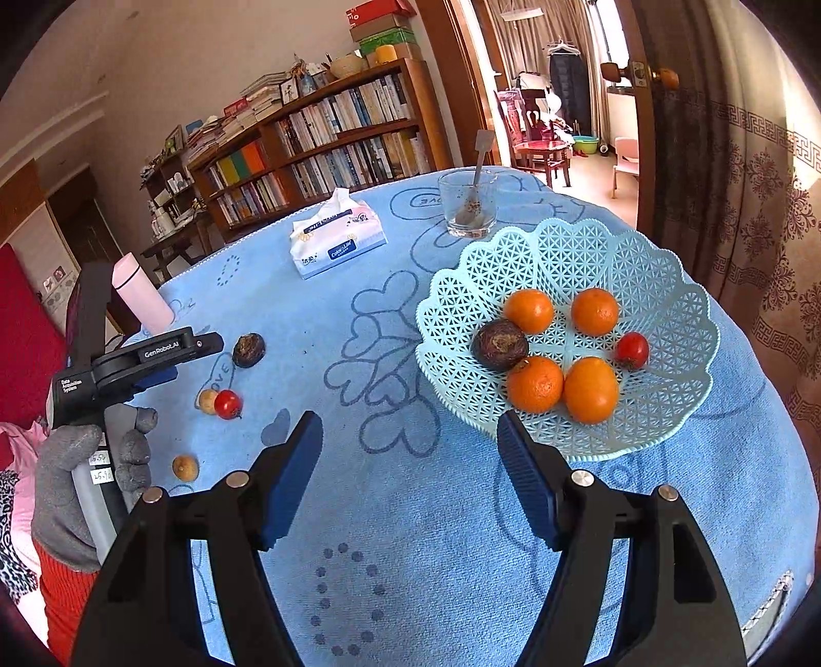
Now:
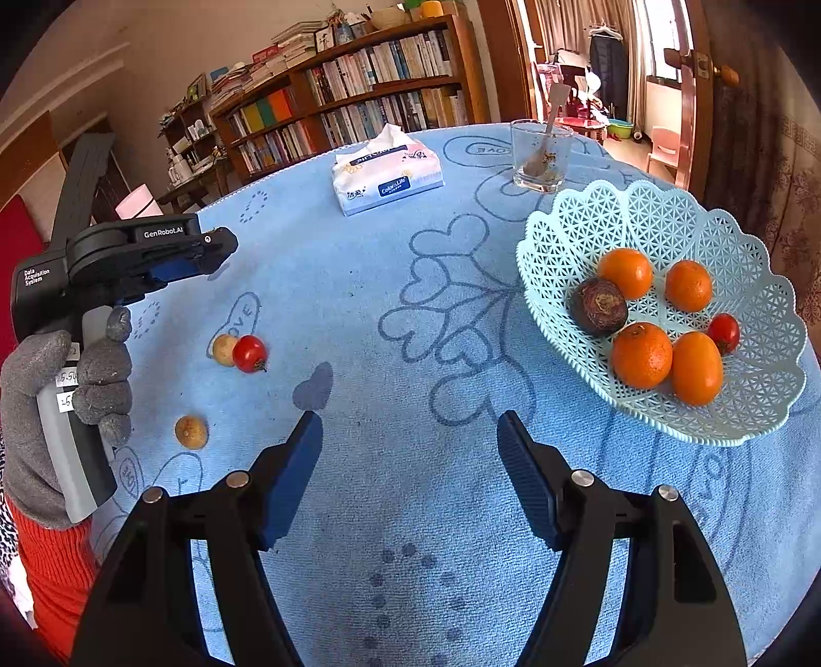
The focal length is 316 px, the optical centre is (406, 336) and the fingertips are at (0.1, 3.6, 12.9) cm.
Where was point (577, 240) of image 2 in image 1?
[486, 286]
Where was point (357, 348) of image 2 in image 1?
[308, 396]
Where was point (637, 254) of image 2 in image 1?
[537, 292]
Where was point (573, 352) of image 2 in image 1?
[467, 389]
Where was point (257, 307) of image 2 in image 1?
[233, 365]
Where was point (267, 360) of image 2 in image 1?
[241, 409]
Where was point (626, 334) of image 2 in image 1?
[515, 368]
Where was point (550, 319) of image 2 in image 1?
[449, 363]
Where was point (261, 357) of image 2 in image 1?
[236, 407]
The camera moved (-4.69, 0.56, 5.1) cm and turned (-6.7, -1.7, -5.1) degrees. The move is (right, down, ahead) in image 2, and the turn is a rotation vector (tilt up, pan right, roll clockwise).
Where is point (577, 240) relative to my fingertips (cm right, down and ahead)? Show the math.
Match in image 1: (486, 286)
Lens distortion: too large to triangulate
Depth by eye ≈ 20.5 cm
Right of the camera ≈ 12.8 cm
Down from the camera ≈ -7.2 cm
Offset = (right, down, depth) - fingertips = (12.8, -7.2, 20.5) - (0.1, 3.6, 12.9) = (12.7, -10.8, 7.6) cm
Between the fingers? no
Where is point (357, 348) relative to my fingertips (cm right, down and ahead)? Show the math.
Match in image 1: (308, 396)
Lens distortion: too large to triangulate
Depth by eye ≈ 22.0 cm
Right of the camera = (x - centre x) * depth / focal length = (357 - 406) * 22.0 / 316 = -3.4 cm
Down from the camera = (y - centre y) * depth / focal length = (348 - 336) * 22.0 / 316 = 0.8 cm
Offset = (right, down, depth) - fingertips = (-3.4, 0.8, 22.0) - (0.1, 3.6, 12.9) = (-3.5, -2.8, 9.1) cm
Between the fingers? no
